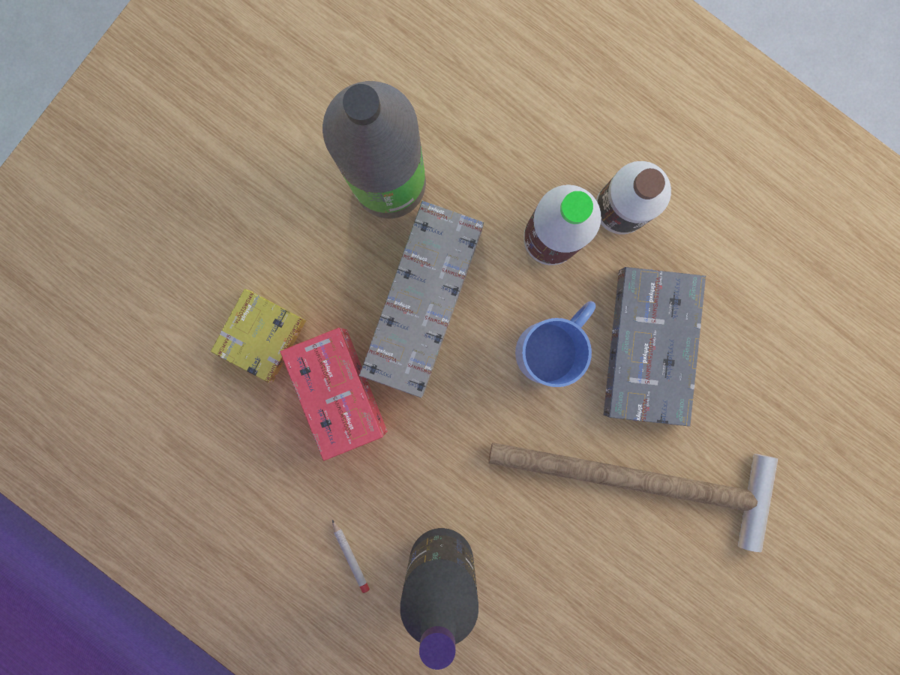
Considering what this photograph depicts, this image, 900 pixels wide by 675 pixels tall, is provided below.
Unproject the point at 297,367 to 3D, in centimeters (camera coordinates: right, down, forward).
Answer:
(-16.9, 3.3, 90.6)

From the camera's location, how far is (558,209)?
0.805m

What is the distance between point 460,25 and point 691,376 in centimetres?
50.0

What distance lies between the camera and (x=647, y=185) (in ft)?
2.765

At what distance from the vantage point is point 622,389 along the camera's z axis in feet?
3.082

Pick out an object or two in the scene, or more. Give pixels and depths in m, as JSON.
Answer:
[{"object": "bottle", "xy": [562, 224], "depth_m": 0.808}, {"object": "pen", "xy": [350, 558], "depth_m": 0.965}]

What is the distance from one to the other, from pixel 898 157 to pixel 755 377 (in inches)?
12.46

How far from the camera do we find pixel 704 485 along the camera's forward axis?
3.130ft

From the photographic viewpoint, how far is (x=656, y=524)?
975 millimetres

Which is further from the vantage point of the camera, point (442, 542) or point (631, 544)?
point (631, 544)

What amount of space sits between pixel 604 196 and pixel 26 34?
1.448m

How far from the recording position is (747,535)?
0.952 m

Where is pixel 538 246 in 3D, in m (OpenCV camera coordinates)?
(0.096, -0.100, 0.897)

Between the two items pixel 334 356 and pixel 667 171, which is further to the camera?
pixel 667 171

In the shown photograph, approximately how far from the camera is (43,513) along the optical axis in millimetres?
976

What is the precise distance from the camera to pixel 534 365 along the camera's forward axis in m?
0.975

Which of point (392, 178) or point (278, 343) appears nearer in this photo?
point (392, 178)

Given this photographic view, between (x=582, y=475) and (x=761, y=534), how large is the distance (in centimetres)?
21.8
